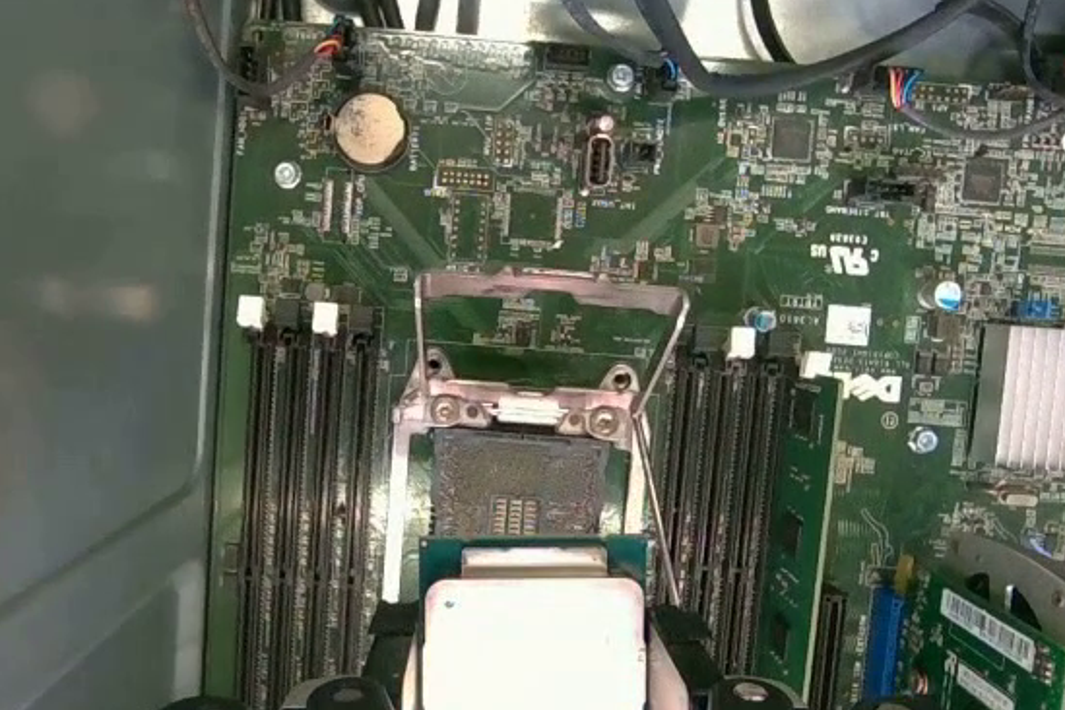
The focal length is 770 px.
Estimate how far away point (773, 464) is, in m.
0.228
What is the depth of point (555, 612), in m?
0.142
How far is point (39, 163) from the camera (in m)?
0.135
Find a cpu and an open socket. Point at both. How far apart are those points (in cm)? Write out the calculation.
Cpu: at (530, 679), depth ≈ 14.2 cm
Open socket: at (518, 499), depth ≈ 22.8 cm
Offset across the image ≈ 1.6 cm
Depth offset = 22.8 - 14.2 = 8.6 cm
Distance = √(offset across the image² + depth offset²) = √(1.6² + 8.6²) = 8.7 cm
